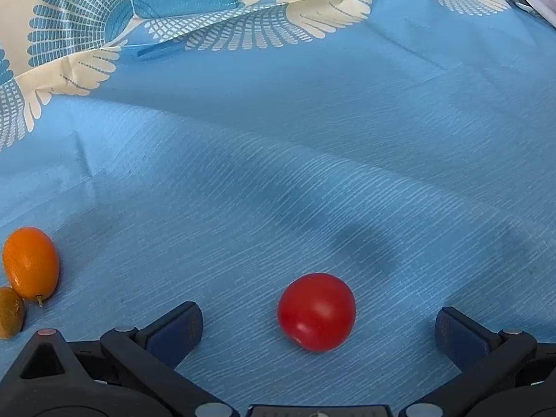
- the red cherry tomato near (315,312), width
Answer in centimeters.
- 3cm.
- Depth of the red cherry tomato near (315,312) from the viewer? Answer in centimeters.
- 13cm.
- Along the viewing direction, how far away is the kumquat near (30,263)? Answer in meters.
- 0.14m.
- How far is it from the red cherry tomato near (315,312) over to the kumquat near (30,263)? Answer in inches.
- 6in.
